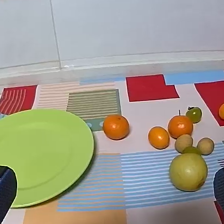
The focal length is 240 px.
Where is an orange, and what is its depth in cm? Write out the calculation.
Position in the image: (116, 126)
Edges: (102, 127), (129, 127)
Apparent span = 129 - 102 = 27 px
Actual span: about 4.3 cm
Depth = focal length * actual span / apparent span = 240 * 4.3 / 27 = 38.2 cm
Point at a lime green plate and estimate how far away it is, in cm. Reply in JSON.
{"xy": [28, 157], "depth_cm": 35.0}
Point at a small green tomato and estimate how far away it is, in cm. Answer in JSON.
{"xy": [194, 113], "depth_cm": 39.9}
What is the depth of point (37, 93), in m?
0.519
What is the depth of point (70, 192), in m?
0.296
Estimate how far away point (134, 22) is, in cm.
50.1
